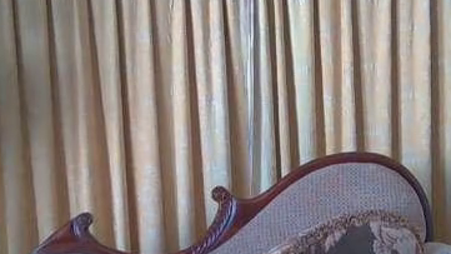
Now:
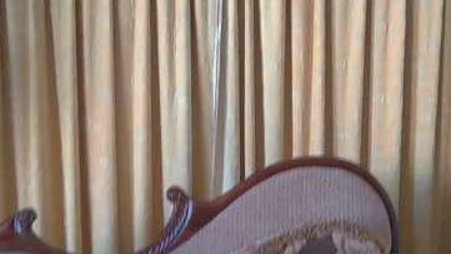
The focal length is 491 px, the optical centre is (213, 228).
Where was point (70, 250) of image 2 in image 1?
[121, 251]
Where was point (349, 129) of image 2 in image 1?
[379, 126]
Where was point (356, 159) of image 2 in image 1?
[388, 153]
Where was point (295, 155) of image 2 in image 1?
[329, 153]
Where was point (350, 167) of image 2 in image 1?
[383, 161]
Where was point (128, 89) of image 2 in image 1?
[168, 99]
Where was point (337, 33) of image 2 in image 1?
[364, 35]
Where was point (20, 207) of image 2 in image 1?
[73, 213]
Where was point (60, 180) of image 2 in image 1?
[109, 187]
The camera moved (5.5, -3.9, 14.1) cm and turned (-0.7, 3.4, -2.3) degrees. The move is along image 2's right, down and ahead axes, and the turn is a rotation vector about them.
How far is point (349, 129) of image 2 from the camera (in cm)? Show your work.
Same point in image 1: (379, 126)
Lens distortion: small
With the camera's turn undone = (379, 126) rotated by (0.7, -3.4, 2.3) degrees = (351, 128)
Parallax in x = 351 - 349 = 2 px, too small to triangulate
Estimated depth ≈ 234.2 cm
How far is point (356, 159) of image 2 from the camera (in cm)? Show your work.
Same point in image 1: (388, 153)
Lens distortion: small
With the camera's turn undone = (388, 153) rotated by (0.7, -3.4, 2.3) degrees = (359, 155)
Parallax in y = 155 - 159 = -4 px, too small to triangulate
Estimated depth ≈ 232.7 cm
